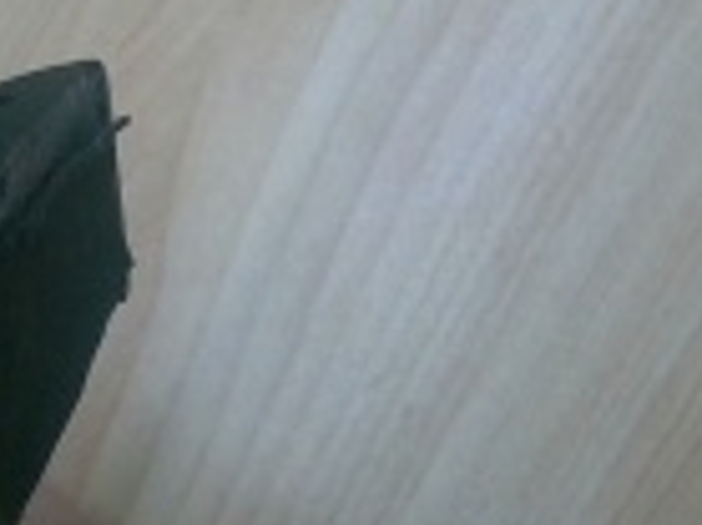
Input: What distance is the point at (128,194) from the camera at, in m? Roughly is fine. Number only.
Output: 0.23
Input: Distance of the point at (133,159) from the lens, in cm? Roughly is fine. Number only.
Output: 23
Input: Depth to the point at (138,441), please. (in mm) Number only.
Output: 210
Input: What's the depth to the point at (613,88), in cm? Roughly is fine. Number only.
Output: 20
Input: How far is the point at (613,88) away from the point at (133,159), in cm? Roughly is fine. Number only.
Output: 10
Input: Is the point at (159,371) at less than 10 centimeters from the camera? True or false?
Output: false
